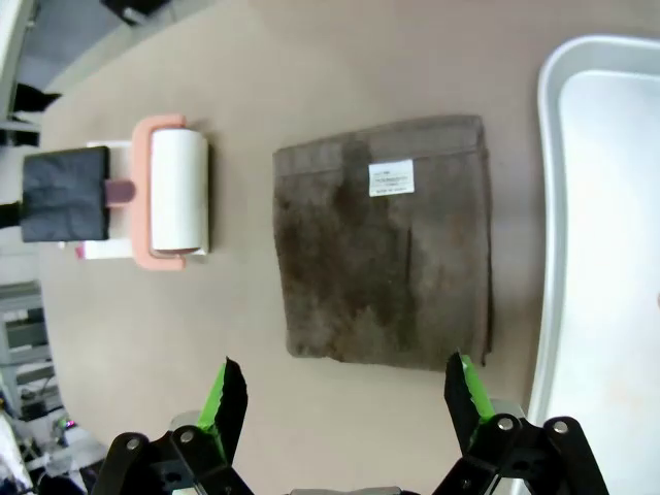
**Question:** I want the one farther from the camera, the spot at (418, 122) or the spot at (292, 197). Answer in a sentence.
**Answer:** The spot at (292, 197) is further away.

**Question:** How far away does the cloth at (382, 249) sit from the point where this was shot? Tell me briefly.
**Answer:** Looks like 10.0 in.

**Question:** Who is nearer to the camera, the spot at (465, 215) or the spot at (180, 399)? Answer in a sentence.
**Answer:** The spot at (465, 215) is closest.

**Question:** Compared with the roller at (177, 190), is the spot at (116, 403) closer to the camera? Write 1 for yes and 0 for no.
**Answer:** 0

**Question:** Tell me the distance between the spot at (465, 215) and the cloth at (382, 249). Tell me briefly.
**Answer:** Somewhere around 2.4 in.

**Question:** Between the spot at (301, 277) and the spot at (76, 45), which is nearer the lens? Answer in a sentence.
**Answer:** The spot at (301, 277) is nearer.

